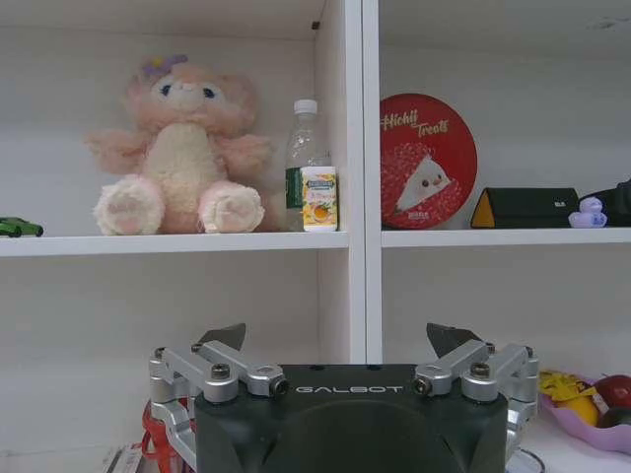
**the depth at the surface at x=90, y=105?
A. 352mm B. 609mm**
B

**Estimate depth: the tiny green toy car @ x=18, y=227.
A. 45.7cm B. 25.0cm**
A

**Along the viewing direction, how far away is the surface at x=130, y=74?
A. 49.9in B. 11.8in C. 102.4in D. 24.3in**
D

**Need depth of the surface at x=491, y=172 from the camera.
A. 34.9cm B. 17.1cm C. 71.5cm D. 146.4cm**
C

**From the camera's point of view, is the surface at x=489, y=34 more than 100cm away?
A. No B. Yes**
A

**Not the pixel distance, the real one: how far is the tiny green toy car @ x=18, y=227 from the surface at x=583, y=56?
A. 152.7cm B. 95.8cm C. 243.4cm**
B

